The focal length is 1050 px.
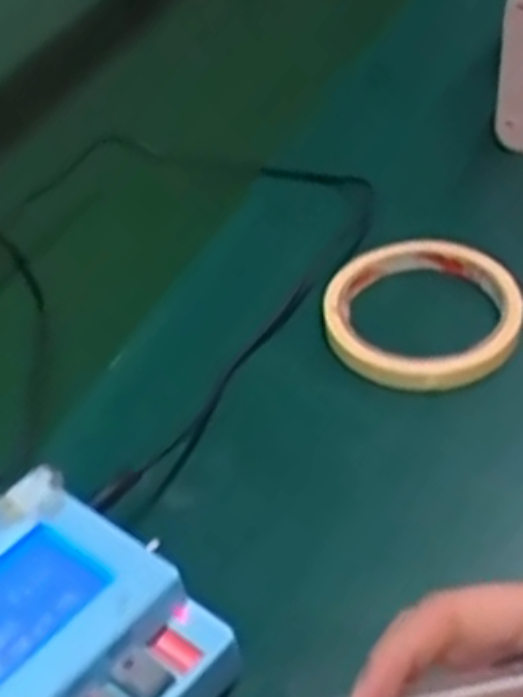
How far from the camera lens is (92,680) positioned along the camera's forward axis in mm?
334

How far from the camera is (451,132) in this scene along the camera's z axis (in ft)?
1.99

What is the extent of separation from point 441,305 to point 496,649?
0.866ft

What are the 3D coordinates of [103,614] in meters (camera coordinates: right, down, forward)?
(-0.051, 0.087, 0.343)

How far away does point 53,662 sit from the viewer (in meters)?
0.33

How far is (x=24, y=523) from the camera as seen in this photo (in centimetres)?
37.0

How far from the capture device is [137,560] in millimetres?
356

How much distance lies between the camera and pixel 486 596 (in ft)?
0.97

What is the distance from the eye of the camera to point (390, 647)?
0.29 metres

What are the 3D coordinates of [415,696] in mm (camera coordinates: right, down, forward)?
(44, 98, 288)

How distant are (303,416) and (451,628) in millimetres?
181

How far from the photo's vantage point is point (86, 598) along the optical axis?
0.35 metres

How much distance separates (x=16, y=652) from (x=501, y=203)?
1.324 feet

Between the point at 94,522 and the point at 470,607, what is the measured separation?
0.464 ft

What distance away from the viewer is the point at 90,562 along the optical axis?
35.7 centimetres

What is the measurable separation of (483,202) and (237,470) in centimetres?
27.0

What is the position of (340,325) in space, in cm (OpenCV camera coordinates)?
(3.7, -1.0, 48.4)

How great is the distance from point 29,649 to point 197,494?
117 mm
